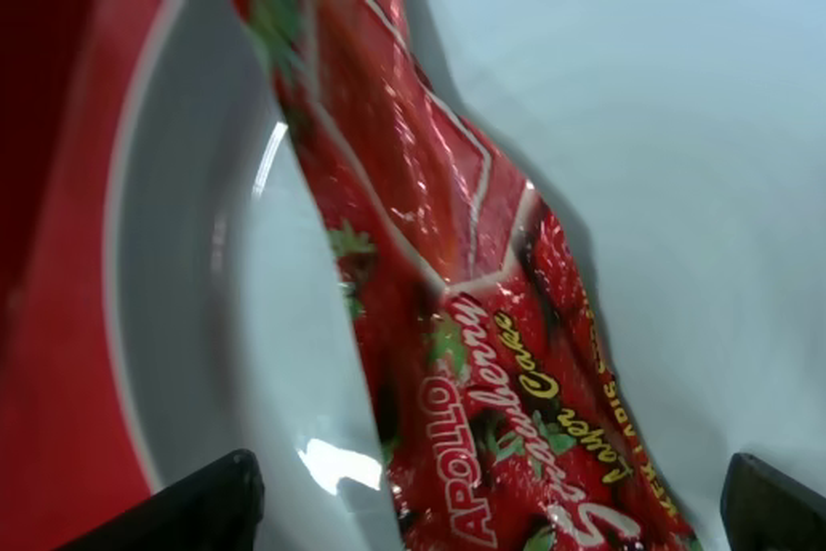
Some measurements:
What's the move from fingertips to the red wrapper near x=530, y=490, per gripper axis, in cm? right: 0.8, down: 0.4, forward: 0.0
